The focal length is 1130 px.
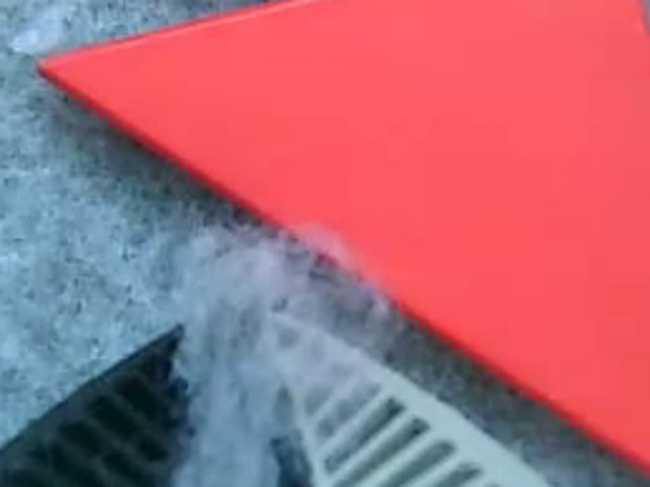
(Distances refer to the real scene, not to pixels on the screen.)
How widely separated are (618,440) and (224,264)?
0.151ft

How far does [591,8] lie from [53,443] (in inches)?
2.75

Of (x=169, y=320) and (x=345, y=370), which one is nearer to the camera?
(x=345, y=370)

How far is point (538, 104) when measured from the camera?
0.394ft

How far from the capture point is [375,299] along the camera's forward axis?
0.12m

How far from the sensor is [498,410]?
130mm

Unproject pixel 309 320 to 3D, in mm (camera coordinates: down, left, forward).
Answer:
(8, 2, 121)

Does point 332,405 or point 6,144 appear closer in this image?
point 332,405

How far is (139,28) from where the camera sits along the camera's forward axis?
13.4 centimetres

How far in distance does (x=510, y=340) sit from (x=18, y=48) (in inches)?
2.66

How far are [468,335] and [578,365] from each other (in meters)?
0.01

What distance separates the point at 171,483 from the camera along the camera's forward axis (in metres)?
0.11

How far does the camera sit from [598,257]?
12.0cm

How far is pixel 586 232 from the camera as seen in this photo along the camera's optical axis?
0.394ft

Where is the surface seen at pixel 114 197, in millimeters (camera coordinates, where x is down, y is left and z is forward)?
(-6, 25, 135)

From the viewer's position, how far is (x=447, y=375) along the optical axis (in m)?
0.13

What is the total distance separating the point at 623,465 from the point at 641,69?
1.72 inches

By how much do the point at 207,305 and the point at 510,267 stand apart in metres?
0.03

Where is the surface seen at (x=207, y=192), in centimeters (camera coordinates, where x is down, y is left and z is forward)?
(-0.6, 1.4, 13.4)

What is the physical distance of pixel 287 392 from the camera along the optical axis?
0.375 ft
